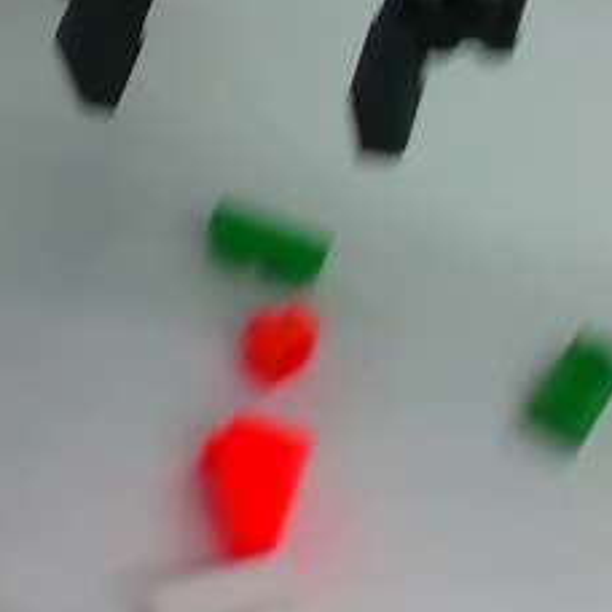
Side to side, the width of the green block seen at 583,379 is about 15 millimetres.
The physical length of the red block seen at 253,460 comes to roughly 31 millimetres.
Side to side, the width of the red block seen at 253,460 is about 22 millimetres.
